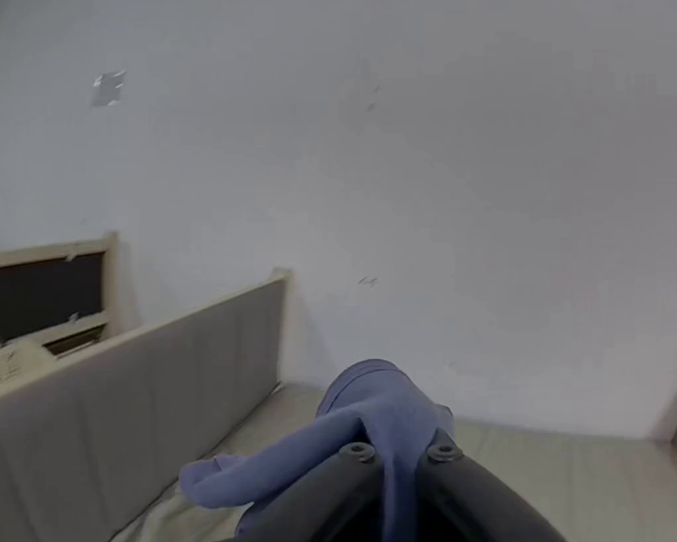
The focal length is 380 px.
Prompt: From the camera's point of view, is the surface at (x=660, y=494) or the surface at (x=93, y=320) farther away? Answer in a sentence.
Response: The surface at (x=93, y=320), it's more distant.

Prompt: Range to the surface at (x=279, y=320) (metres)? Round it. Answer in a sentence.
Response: I'd estimate 1.2 m.

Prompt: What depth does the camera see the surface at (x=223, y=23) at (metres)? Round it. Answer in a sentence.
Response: That's 1.2 m.

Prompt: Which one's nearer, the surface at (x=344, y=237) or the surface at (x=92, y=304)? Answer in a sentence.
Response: The surface at (x=344, y=237) is nearer.

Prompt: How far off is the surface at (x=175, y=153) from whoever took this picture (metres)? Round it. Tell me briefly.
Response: 1.3 m from the camera.

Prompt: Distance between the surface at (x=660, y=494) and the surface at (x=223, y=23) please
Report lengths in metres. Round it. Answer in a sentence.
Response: The distance is about 2.2 m.

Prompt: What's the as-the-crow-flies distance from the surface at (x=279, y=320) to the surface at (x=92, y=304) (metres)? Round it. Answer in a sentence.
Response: It comes to 0.9 m.

